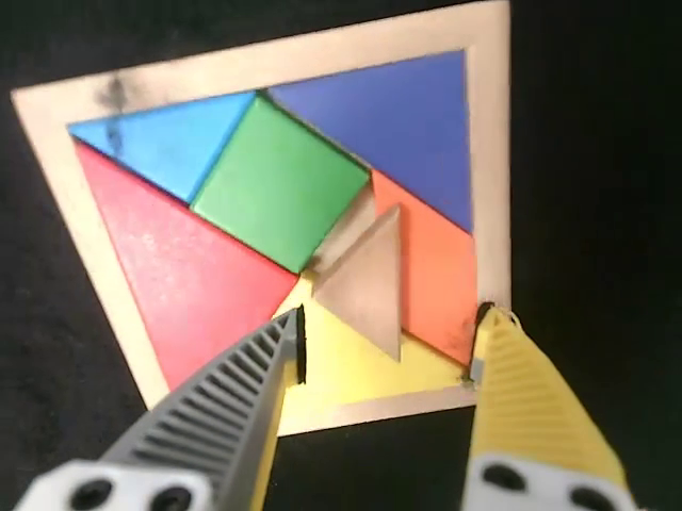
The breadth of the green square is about 0.036 metres.
